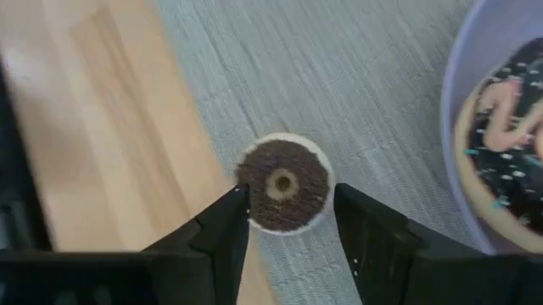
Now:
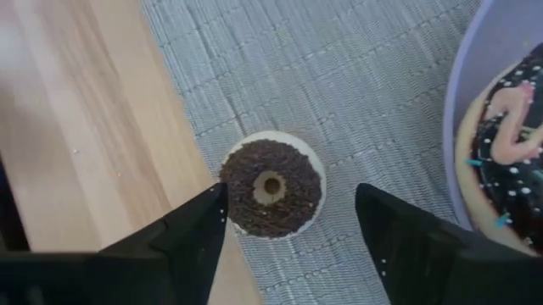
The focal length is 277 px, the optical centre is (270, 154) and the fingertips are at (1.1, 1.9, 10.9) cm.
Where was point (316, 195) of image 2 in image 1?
[324, 189]
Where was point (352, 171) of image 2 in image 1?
[358, 168]
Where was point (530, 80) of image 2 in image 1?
[516, 75]
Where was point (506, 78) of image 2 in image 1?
[494, 75]
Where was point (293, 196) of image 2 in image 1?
[304, 191]
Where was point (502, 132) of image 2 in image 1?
[494, 123]
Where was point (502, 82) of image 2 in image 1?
[491, 78]
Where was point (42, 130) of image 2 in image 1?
[72, 141]
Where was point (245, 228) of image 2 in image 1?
[259, 222]
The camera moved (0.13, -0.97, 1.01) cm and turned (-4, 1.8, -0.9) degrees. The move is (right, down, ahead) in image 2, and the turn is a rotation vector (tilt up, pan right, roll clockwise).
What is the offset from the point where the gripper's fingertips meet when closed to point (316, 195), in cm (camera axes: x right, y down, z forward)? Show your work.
In image 1: (324, 189)
Lens distortion: small
With the camera's turn undone = (324, 189) rotated by (4, -1.8, 0.9) degrees = (314, 170)
Disparity in y = 170 - 195 = -25 px
Pixels from centre = 170 - 154 = 16 px
Depth = (focal length · move down - pixels from centre · move ahead) / disparity = (277 · (-0.97) - 16 · 1.01) / (-25) = (-268.69 - 16.16) / (-25) = -284.85 / (-25) = 11.4 cm
Right of the camera = (x - centre x) · depth / focal length = (316 - 270) · 11.4 / 277 = 1.9 cm
Down from the camera = (y - centre y) · depth / focal length = (195 - 154) · 11.4 / 277 = 1.7 cm
Offset = (right, down, depth) - fingertips = (1.9, 1.7, 11.4) - (1.1, 1.9, 10.9) = (0.8, -0.2, 0.5) cm
Between the fingers? maybe
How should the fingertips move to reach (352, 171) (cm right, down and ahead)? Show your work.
In image 1: (358, 168)
Lens distortion: small
With the camera's turn undone = (358, 168) rotated by (4, -1.8, 0.9) degrees = (348, 150)
Disparity in y = 150 - 171 = -21 px
Pixels from centre = 150 - 154 = -4 px
Depth = (focal length · move down - pixels from centre · move ahead) / disparity = (277 · (-0.97) - (-4) · 1.01) / (-21) = (-268.69 - (-4.04)) / (-21) = -264.65 / (-21) = 12.6 cm
Right of the camera = (x - centre x) · depth / focal length = (352 - 270) · 12.6 / 277 = 3.7 cm
Down from the camera = (y - centre y) · depth / focal length = (171 - 154) · 12.6 / 277 = 0.8 cm
Offset = (right, down, depth) - fingertips = (3.7, 0.8, 12.6) - (1.1, 1.9, 10.9) = (2.6, -1.1, 1.7) cm
Between the fingers? no
